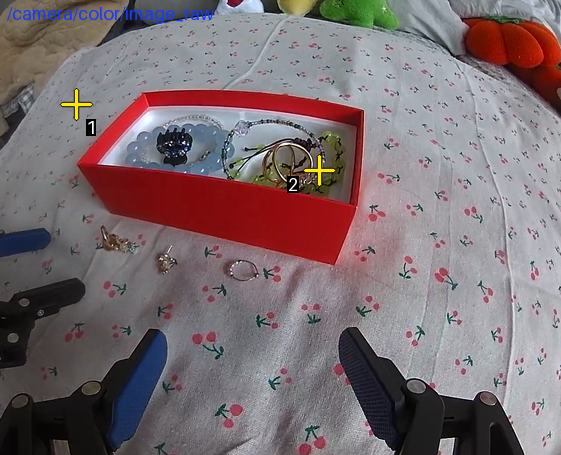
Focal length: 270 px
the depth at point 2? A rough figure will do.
Approximately 6 inches.
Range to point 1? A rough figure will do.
Approximately 13 inches.
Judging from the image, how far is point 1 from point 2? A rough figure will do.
Approximately 17 inches.
